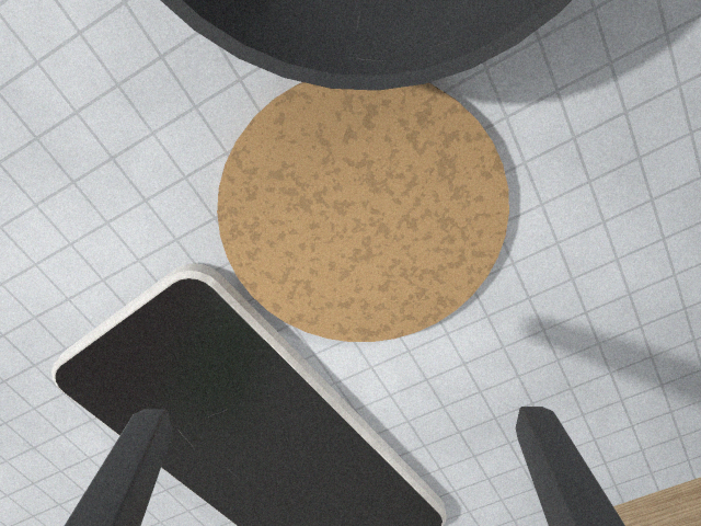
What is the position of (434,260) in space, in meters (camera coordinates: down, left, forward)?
(-0.001, -0.027, 0.166)

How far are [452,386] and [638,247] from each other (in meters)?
0.08

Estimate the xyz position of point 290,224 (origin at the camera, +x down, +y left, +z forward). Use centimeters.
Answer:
(-1.2, 1.8, 16.0)

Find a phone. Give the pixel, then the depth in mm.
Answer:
(241, 411), 190 mm

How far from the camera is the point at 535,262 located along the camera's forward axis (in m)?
0.17

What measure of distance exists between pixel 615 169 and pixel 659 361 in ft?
0.26

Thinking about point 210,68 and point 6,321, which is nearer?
point 210,68

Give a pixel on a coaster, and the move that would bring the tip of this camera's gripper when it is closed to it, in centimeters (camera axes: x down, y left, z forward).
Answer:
(363,209), offset (-4.5, -0.5, 6.3)

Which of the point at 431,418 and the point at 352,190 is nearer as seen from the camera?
the point at 352,190

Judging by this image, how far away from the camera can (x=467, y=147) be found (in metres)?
0.15

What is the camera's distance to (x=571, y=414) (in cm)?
20.2

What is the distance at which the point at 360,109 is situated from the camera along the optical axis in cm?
14.4

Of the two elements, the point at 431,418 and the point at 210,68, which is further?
the point at 431,418

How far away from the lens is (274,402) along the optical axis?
0.19m

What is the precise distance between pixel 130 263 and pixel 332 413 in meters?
0.09

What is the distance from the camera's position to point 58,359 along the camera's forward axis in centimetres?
18.0

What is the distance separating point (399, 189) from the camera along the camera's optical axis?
0.509 ft

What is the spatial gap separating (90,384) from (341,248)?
10.2cm

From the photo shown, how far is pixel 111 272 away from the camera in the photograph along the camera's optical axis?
6.77 inches
